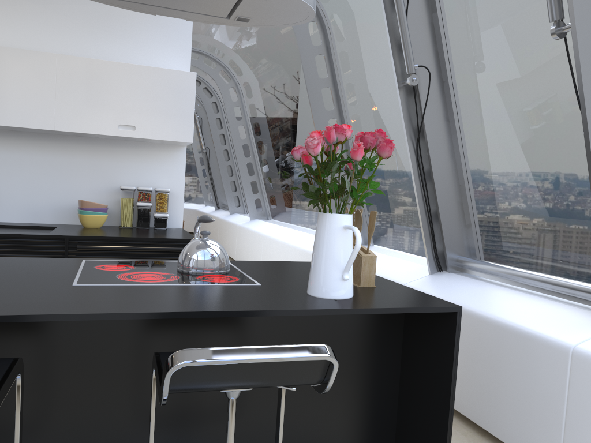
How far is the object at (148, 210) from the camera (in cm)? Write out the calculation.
Edge pixels: (120, 207), (168, 207)
Actual span ≈ 36.3 cm
Span in pixels = 168 − 120 = 48 px
Focal length ≈ 510 px
Distance = focal length × actual span ÷ span in pixels = 510 × 36.3 ÷ 48 = 385.7 cm
